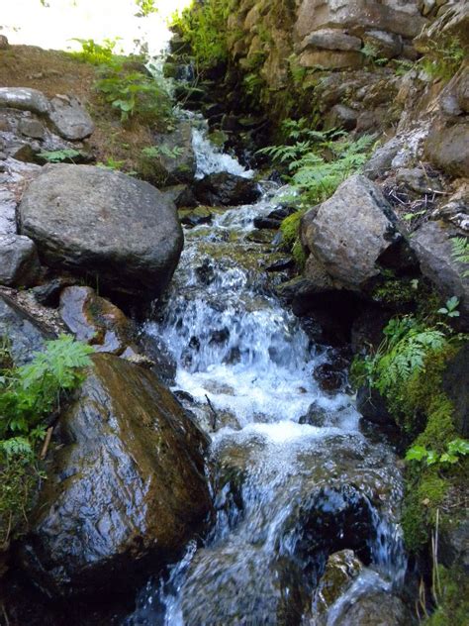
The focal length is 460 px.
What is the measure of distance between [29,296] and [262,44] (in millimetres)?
9275

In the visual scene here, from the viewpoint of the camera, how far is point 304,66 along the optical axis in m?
9.59

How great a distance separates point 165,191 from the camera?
29.3 ft

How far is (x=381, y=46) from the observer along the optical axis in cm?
891

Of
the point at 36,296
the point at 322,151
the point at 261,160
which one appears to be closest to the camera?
the point at 36,296

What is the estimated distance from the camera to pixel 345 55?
910 centimetres

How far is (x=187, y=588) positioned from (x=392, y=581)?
55.4 inches

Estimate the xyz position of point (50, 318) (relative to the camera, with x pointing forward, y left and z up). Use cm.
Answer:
(495, 199, -6)

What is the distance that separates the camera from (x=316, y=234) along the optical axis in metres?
4.70

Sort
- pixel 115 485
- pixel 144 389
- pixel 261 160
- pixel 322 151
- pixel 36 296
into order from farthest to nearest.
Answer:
pixel 261 160 → pixel 322 151 → pixel 36 296 → pixel 144 389 → pixel 115 485

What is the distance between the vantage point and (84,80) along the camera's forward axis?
33.2ft

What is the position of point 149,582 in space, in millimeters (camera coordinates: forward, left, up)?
(3234, 598, -1906)

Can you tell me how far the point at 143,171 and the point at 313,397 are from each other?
592 centimetres

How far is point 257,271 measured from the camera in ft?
21.4

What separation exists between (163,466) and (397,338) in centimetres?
238

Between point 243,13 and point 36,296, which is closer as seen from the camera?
point 36,296

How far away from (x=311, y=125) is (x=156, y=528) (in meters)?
8.70

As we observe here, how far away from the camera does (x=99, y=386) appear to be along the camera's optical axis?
369cm

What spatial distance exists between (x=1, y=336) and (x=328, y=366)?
3527mm

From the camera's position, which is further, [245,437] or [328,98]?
[328,98]

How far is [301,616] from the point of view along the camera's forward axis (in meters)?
2.98

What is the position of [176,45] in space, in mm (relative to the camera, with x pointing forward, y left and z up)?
(14438, 1826, 8445)

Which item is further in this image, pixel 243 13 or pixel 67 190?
pixel 243 13
